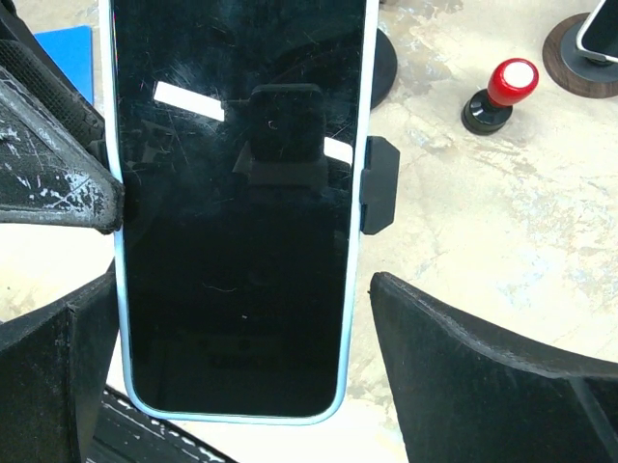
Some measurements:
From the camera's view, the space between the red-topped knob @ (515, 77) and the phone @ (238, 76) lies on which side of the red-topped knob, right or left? left
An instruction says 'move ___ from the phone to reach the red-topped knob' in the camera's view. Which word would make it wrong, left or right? left
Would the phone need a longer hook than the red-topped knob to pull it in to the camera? no
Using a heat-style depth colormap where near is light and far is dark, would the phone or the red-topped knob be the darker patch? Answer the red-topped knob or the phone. the red-topped knob
